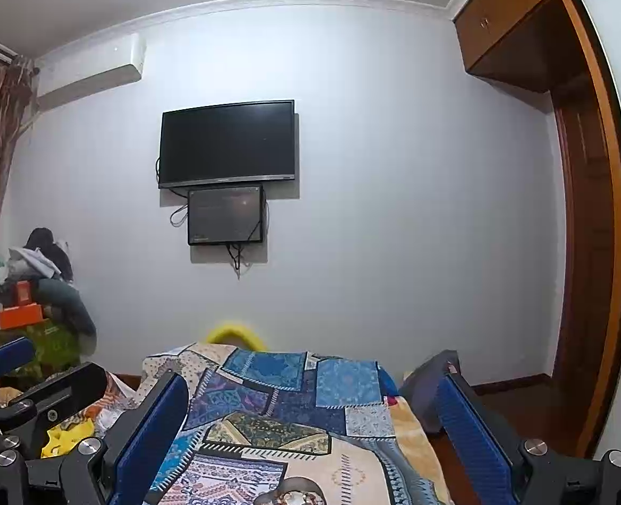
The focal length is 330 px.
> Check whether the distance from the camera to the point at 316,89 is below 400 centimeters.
Yes.
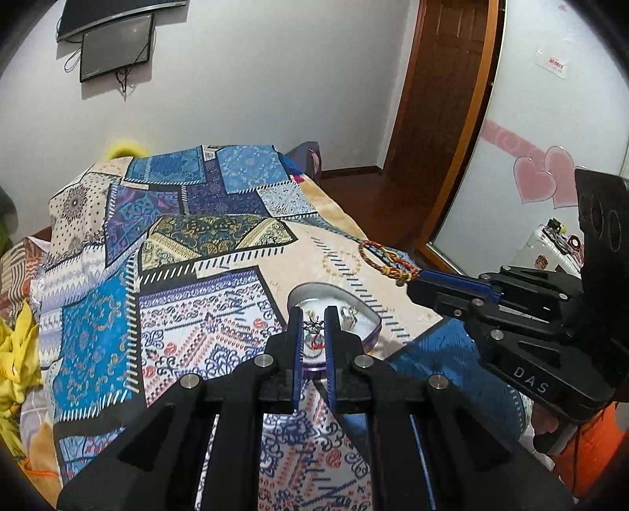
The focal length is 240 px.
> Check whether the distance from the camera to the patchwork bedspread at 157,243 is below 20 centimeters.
No.
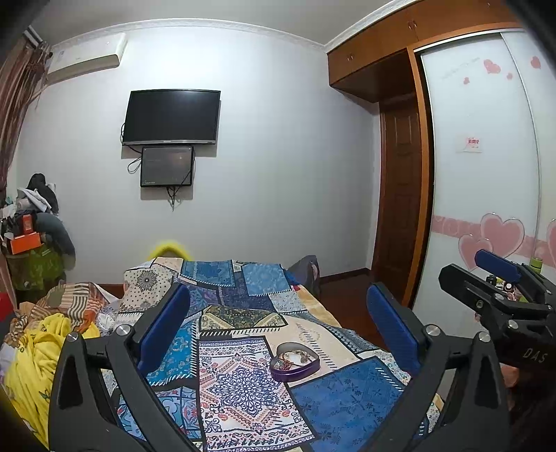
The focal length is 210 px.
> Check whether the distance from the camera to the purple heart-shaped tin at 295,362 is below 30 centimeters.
No.
